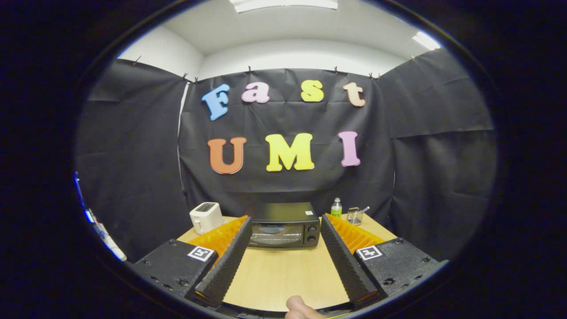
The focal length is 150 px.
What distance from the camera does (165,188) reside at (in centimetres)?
80.5

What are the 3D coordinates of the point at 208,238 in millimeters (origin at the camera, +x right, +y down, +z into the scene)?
(-62, 66, 87)

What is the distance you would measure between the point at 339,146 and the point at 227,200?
978 mm

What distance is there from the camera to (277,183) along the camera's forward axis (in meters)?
1.026

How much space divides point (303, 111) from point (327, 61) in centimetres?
79.1

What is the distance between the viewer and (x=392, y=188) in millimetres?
1004

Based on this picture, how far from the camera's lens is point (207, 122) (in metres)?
1.052

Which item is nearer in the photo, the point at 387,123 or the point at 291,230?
the point at 291,230

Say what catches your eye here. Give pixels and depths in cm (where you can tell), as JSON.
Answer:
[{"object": "clear glass", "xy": [354, 215]}, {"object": "white cap", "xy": [337, 200], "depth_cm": 72.5}, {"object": "light wooden table", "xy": [283, 274]}, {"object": "small square black-and-white marker", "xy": [202, 253], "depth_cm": 6.0}, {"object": "white pop-up toaster", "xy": [206, 217], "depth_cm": 59.2}, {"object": "black toaster oven", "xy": [285, 224], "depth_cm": 51.6}]

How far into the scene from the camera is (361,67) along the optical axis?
1067 millimetres

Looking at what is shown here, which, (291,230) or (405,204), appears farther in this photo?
(405,204)

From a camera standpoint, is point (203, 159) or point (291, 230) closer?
point (291, 230)

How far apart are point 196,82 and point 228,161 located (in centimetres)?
105.8

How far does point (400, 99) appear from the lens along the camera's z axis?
2.612 ft

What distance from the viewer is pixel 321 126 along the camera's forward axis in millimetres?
1070

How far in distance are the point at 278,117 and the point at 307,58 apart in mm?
867

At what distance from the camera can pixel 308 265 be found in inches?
17.01

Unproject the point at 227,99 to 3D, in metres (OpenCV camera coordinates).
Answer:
(-0.512, -0.659, 1.058)
